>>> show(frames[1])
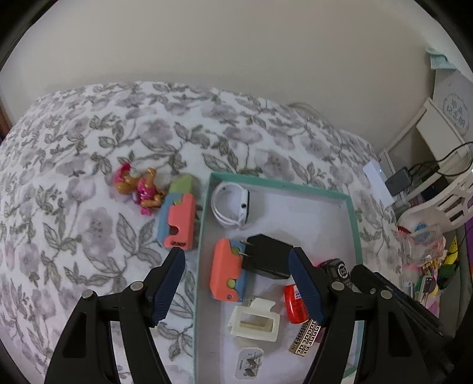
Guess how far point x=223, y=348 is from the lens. Around 161mm
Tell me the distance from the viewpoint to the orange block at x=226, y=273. Around 184mm
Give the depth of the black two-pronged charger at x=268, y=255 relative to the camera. Around 184mm
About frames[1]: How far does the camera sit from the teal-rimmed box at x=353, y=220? Around 248mm
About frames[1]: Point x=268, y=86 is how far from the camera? Around 386mm
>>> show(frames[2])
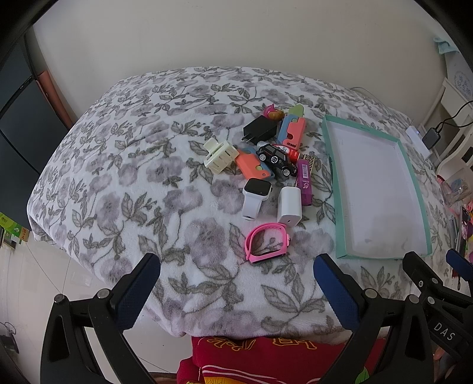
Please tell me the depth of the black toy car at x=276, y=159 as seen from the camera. Around 270mm
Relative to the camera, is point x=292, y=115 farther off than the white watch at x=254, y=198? Yes
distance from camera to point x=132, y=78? Around 563mm
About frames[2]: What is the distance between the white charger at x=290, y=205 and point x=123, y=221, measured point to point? Around 264mm
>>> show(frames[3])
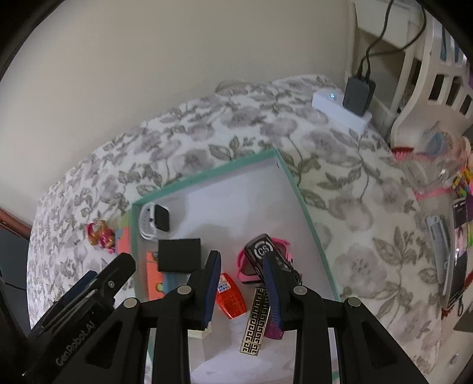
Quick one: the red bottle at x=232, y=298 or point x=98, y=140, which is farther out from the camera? Point x=98, y=140
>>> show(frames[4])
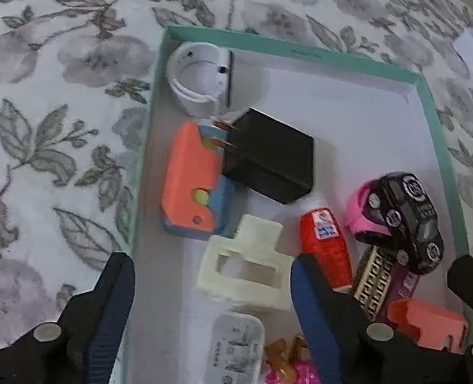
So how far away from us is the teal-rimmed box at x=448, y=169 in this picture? Around 265mm
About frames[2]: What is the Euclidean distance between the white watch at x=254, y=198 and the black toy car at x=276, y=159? Around 87mm
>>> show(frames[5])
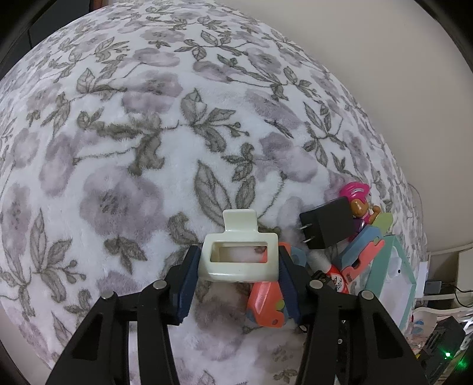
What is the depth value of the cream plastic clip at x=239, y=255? Around 122mm
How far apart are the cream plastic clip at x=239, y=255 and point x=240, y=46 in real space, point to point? Around 304mm
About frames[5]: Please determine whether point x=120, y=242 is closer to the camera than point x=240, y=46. Yes
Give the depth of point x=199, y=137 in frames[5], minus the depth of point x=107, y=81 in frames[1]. -196mm
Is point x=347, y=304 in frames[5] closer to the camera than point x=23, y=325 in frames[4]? Yes
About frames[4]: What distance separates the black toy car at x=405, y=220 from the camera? Around 222mm
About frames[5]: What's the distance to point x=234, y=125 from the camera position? Around 167mm
